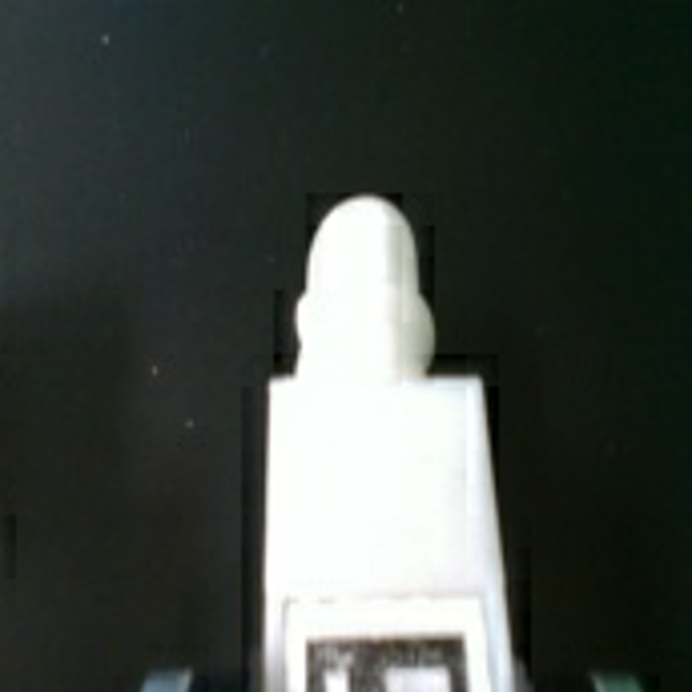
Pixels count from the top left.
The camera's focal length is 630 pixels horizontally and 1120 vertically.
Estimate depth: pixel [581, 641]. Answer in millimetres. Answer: 109 millimetres.
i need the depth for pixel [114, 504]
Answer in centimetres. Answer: 11.3 centimetres.
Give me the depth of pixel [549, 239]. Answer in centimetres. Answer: 14.1 centimetres.
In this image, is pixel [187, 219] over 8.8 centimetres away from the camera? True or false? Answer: True.
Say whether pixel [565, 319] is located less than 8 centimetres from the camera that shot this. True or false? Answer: False.
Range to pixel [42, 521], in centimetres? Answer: 11.2 centimetres.
